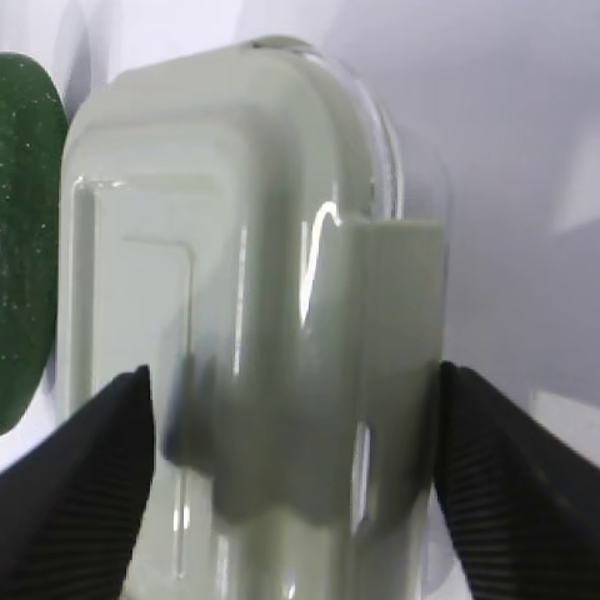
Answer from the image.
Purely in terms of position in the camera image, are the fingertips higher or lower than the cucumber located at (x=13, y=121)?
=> Lower
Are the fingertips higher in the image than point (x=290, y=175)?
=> No
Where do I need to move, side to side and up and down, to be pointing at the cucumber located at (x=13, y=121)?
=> Left: 10.8 cm; up: 2.7 cm
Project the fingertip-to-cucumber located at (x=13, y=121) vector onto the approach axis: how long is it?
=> 15.6 cm
